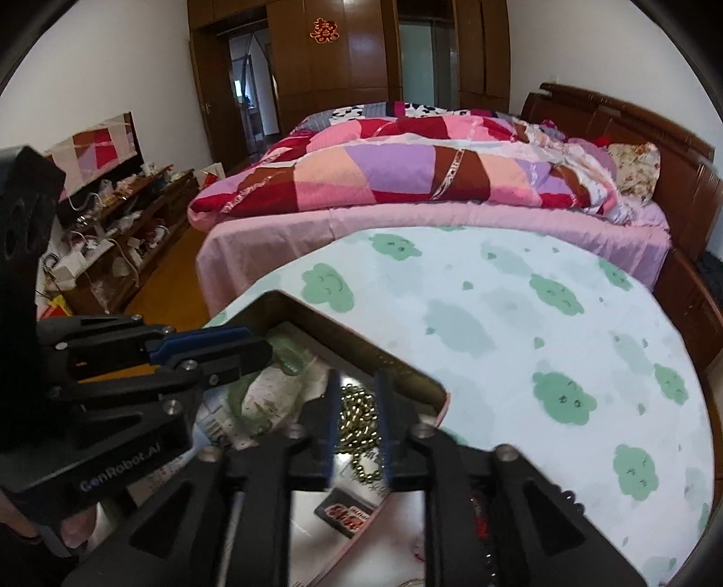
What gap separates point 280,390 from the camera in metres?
0.191

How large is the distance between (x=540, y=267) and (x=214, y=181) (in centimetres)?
296.5

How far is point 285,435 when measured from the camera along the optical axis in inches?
3.03

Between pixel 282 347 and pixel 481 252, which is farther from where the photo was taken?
pixel 481 252

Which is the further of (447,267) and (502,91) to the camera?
(502,91)

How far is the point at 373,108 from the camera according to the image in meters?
1.515

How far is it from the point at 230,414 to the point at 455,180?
76.9 centimetres

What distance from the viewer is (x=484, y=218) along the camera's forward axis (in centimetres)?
68.6

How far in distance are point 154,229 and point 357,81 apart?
2.448 m

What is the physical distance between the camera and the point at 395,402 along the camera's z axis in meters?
0.097

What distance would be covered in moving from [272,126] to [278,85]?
1503 mm

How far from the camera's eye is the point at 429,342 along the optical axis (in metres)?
0.220

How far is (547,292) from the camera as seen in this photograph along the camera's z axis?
239 mm

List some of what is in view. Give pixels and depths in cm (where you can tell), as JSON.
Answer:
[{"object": "bangle", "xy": [289, 357]}, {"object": "gold bead chain", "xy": [357, 418]}, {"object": "cloud-print cloth", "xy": [520, 316], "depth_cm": 22.4}]

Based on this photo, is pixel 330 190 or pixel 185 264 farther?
pixel 185 264

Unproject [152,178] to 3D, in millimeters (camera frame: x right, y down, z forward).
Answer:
(-1344, -872, 1336)

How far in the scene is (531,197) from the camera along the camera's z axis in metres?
0.686

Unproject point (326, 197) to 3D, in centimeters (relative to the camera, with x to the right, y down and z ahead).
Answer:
(-7.0, -29.8, 70.3)
